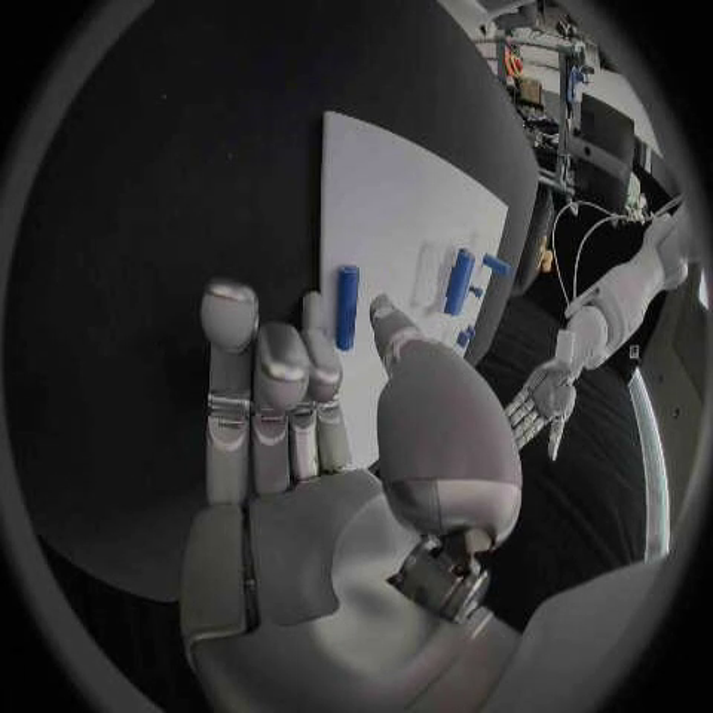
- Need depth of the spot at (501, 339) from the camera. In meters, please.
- 1.400 meters
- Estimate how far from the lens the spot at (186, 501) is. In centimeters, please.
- 13.4 centimeters
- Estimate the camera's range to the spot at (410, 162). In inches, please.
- 5.1 inches
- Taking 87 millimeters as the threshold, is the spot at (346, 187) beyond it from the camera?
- yep
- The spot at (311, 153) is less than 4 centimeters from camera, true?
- nope
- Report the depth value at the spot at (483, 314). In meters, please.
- 0.446 meters
